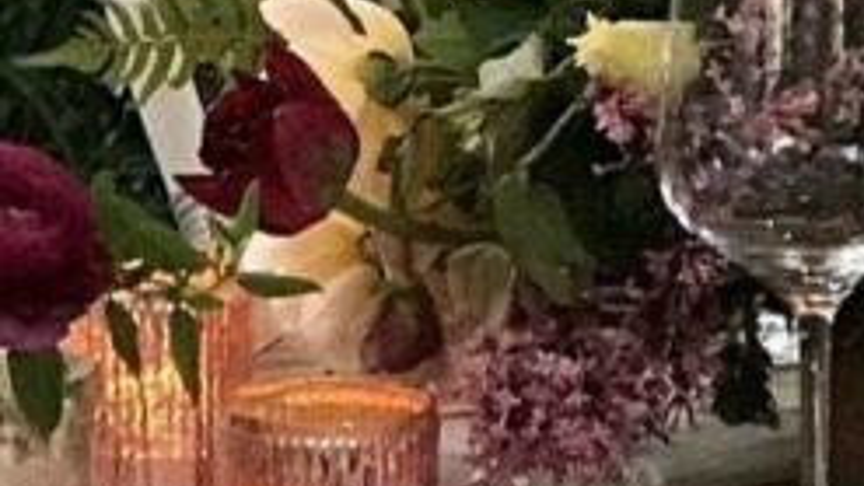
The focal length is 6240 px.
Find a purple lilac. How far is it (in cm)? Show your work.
Position in the image: (596, 379)
Endpoints: (473, 470), (722, 284)
Size in the image = sqrt((722 - 473)^2 + (470 - 284)^2) = 311 px
True size: about 8.6 cm
Distance from the camera = focal length * true size / size in the image = 6240 * 8.6 / 311 = 172.6 cm
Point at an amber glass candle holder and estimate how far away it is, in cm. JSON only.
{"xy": [159, 407], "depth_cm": 183.0}
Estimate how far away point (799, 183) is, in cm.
158.9
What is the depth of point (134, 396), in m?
1.824
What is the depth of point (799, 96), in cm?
157.5
